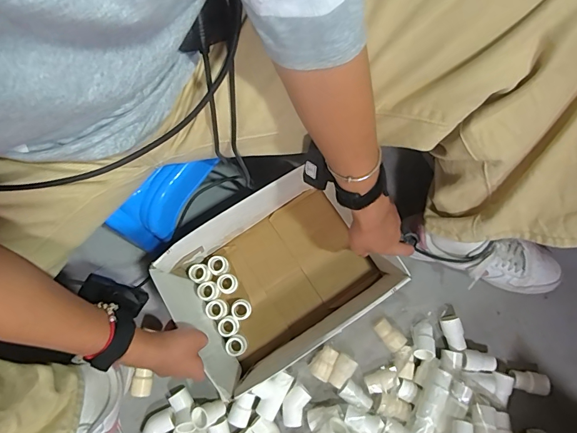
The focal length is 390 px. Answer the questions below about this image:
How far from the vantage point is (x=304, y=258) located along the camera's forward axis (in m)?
0.668

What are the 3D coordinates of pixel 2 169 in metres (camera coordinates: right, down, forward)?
(-0.256, -0.042, 0.347)

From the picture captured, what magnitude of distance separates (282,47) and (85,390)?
1.623ft

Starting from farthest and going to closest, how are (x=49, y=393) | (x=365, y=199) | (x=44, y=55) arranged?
(x=49, y=393)
(x=365, y=199)
(x=44, y=55)

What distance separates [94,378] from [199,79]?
0.420 m

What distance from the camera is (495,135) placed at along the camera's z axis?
0.372 meters

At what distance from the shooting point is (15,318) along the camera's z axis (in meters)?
0.315

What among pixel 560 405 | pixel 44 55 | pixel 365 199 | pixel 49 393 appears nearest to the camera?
pixel 44 55

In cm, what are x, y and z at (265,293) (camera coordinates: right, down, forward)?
(-3.9, 13.0, 66.1)

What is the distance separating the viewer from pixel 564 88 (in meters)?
0.336

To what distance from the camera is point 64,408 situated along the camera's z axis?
480 mm

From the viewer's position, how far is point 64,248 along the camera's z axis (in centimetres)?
40.1

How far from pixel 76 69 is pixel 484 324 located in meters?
0.668

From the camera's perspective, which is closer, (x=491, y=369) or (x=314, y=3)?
(x=314, y=3)

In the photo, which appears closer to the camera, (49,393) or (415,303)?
(49,393)

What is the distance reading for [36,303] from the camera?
1.075 ft

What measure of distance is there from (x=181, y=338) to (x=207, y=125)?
24.9 centimetres

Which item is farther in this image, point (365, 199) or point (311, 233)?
point (311, 233)

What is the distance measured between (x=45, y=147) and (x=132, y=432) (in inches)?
19.32

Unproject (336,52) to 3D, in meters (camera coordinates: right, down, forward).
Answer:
(0.035, -0.119, 0.286)

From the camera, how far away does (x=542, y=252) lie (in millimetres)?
630

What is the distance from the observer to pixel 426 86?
0.350m

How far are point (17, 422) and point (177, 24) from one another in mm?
445
